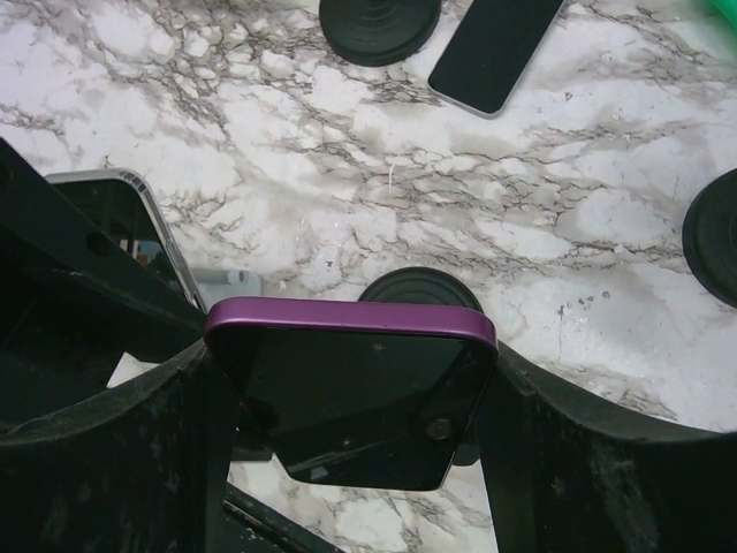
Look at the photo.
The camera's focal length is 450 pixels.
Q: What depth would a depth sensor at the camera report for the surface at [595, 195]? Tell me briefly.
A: The estimated depth of the surface at [595, 195] from the camera is 35.7 centimeters.
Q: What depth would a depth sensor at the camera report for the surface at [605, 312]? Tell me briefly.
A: The estimated depth of the surface at [605, 312] from the camera is 34.6 centimeters.
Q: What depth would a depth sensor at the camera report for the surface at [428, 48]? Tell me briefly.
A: The estimated depth of the surface at [428, 48] from the camera is 40.0 centimeters.
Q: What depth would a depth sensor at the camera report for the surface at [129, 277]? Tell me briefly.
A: The estimated depth of the surface at [129, 277] from the camera is 14.7 centimeters.
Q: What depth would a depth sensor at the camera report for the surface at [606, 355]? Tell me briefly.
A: The estimated depth of the surface at [606, 355] from the camera is 34.2 centimeters.
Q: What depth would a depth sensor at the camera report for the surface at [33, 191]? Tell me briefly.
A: The estimated depth of the surface at [33, 191] from the camera is 13.2 centimeters.
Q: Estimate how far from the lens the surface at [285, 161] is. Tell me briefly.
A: The depth of the surface at [285, 161] is 41.5 centimeters.
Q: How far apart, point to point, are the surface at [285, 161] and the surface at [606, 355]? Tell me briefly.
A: The distance separating the surface at [285, 161] and the surface at [606, 355] is roughly 31.6 centimeters.
